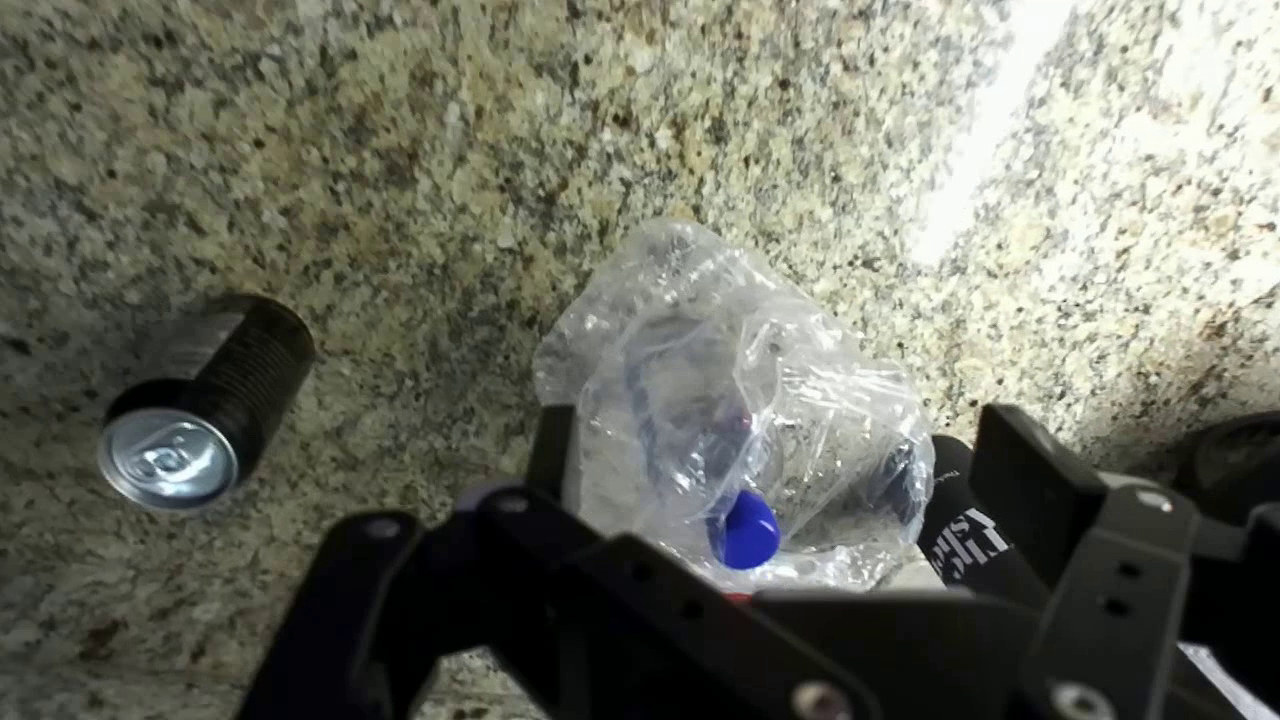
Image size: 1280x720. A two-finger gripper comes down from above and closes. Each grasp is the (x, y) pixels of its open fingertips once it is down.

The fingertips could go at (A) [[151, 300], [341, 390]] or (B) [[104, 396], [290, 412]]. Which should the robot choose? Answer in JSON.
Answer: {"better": "B", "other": "misses"}

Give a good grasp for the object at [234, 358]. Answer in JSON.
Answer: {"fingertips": [[103, 372], [285, 463]]}

